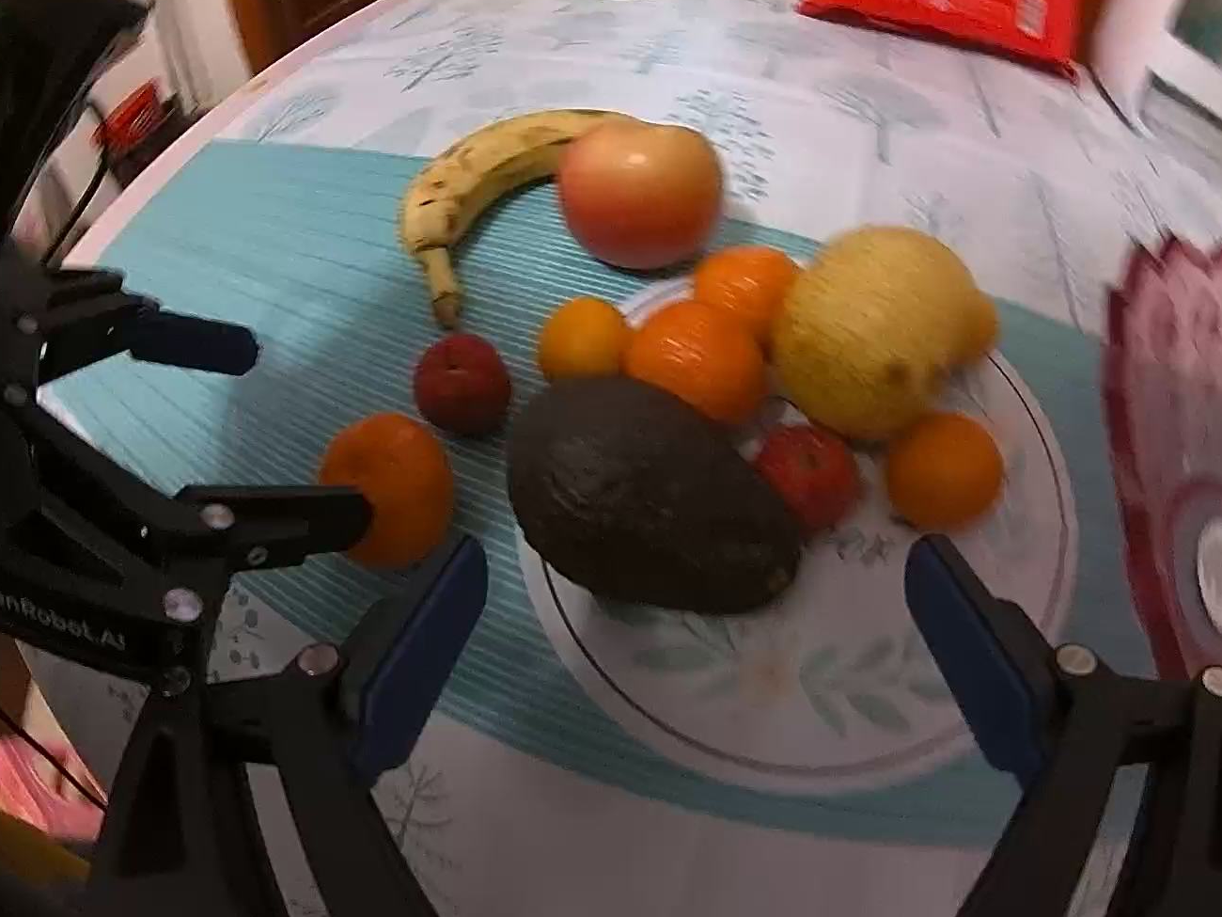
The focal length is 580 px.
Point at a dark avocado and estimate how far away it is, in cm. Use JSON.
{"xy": [648, 495], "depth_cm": 13.0}
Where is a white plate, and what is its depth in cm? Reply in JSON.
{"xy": [789, 683], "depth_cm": 14.8}
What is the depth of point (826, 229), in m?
0.260
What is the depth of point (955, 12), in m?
0.402
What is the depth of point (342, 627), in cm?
14.5
